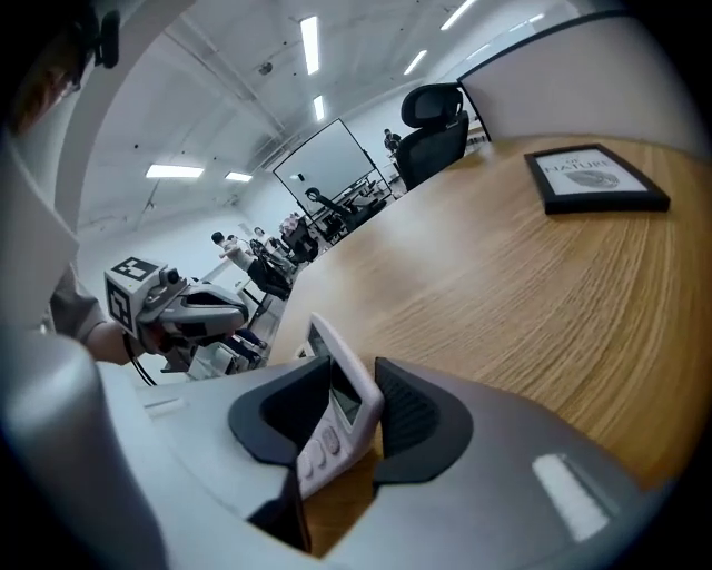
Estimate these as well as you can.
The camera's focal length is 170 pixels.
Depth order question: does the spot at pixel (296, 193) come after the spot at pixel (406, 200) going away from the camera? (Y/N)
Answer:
Y.
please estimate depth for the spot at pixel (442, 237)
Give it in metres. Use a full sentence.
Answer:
Relative to the camera, the spot at pixel (442, 237) sits at a depth of 0.204m.
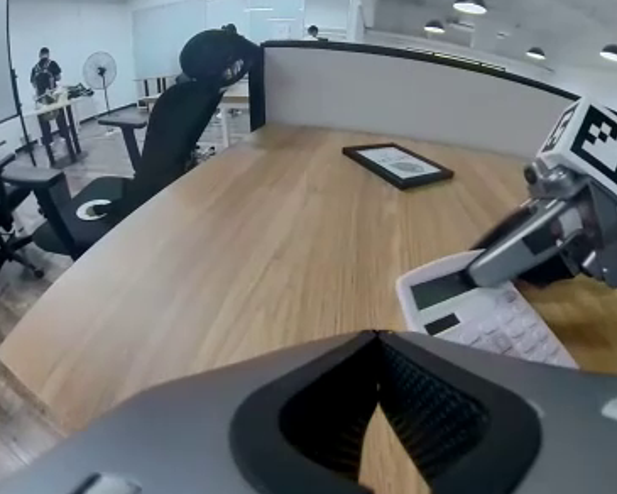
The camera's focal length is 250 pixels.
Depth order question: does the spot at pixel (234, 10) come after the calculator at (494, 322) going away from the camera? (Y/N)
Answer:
Y.
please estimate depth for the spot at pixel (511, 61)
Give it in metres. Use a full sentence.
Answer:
Relative to the camera, the spot at pixel (511, 61) sits at a depth of 4.201m.
